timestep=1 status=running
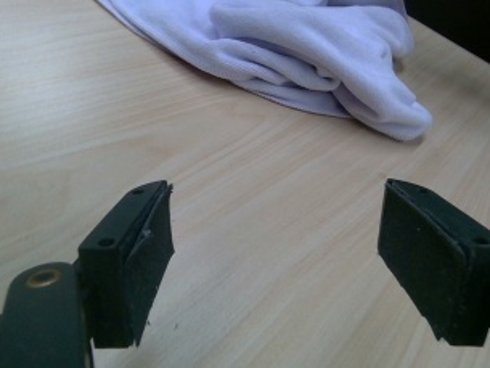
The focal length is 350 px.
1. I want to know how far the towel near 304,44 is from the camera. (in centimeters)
25 centimetres or so.
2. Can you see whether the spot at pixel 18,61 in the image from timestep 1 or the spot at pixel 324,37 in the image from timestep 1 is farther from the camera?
The spot at pixel 324,37 in the image from timestep 1 is further away.
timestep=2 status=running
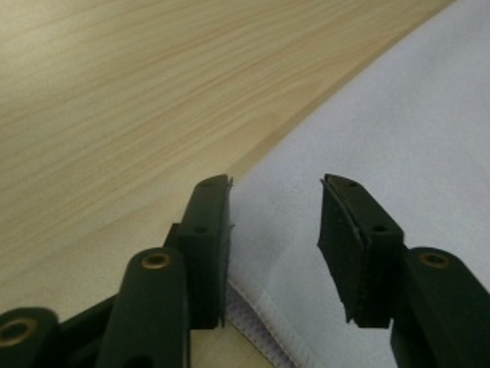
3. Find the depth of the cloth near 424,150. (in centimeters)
Maybe 20 centimetres.
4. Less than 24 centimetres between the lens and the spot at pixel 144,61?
Yes.
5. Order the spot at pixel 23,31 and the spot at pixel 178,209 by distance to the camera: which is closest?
The spot at pixel 178,209 is in front.
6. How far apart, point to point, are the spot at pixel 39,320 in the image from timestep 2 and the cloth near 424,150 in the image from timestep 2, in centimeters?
The distance is about 20 centimetres.
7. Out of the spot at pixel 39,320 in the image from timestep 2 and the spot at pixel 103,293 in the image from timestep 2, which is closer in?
The spot at pixel 39,320 in the image from timestep 2 sits closer.
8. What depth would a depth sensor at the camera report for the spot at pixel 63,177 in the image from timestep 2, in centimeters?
14 centimetres or so.
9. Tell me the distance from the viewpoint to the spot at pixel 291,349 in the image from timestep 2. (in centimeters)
About 10 centimetres from the camera.
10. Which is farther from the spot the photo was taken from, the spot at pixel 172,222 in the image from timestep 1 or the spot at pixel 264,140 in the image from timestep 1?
The spot at pixel 264,140 in the image from timestep 1 is deeper.
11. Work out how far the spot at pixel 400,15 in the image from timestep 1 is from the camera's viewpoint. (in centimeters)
36 centimetres, roughly.
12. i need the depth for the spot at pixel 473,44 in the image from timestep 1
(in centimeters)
It's about 53 centimetres away.
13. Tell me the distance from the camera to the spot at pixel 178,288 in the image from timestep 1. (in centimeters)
It's about 16 centimetres away.
